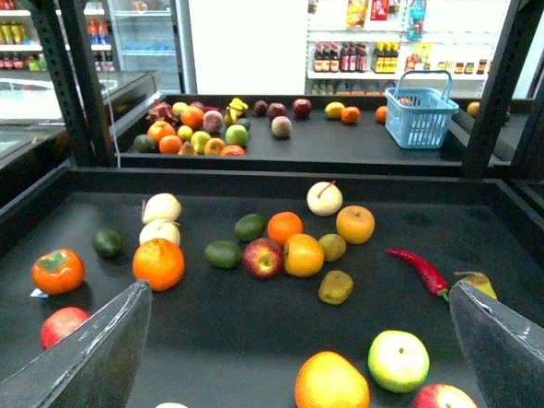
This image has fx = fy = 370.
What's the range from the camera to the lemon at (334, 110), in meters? 2.031 m from the camera.
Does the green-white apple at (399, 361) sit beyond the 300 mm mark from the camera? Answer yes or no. Yes.
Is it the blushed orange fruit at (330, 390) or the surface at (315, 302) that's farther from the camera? Farther: the surface at (315, 302)
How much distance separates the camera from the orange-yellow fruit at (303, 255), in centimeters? Roughly 72.6 cm.
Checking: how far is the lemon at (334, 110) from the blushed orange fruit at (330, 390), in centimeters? approx 176.5 cm
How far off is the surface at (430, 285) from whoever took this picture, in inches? Approximately 28.4 in.
